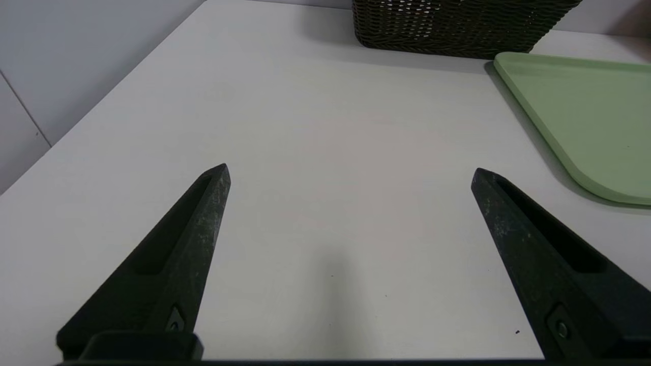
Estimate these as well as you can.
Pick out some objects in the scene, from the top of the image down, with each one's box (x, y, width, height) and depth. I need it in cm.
1. dark brown wicker basket: [353, 0, 228, 59]; 40.8 cm
2. green tray: [494, 52, 157, 153]; 35.1 cm

